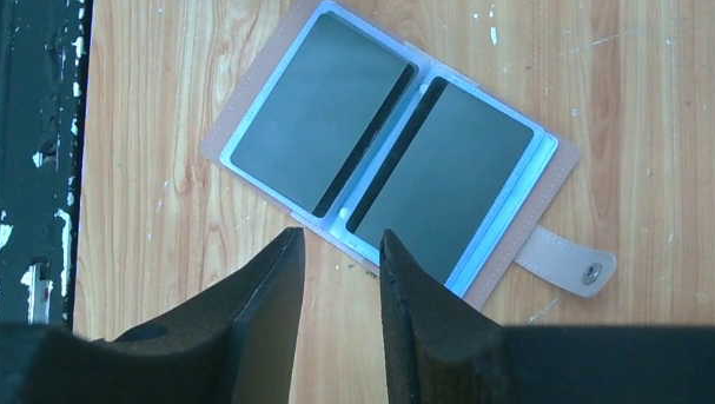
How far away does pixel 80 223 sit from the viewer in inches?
10.46

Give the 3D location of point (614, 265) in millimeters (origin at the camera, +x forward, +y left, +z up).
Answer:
(241, -122, -30)

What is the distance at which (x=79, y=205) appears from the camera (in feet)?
0.876

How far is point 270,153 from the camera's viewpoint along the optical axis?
242 millimetres

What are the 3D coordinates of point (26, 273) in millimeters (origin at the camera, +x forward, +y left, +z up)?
(269, 175, -38)

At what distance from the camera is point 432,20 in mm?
250

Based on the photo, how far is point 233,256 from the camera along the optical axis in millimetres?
259

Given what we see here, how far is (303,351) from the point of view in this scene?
0.256 m

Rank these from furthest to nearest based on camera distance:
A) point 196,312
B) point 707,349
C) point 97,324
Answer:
point 97,324 > point 196,312 > point 707,349

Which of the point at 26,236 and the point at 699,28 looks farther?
the point at 26,236

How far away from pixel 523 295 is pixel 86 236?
22.4cm

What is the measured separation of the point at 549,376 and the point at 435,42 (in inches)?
9.33

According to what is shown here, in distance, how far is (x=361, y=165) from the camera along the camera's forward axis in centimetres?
24.1

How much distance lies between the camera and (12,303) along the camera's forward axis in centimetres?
26.9

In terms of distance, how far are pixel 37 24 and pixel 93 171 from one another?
0.287ft

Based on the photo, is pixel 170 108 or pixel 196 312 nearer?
pixel 196 312

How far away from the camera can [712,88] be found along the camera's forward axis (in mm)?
238

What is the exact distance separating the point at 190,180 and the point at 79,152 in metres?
0.065

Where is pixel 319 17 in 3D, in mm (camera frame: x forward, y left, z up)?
(240, 18, 90)

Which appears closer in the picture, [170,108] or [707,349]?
[707,349]

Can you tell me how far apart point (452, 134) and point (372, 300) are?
9.0 centimetres

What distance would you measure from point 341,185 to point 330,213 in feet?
0.047

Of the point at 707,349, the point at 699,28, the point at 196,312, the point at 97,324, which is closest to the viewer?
the point at 707,349
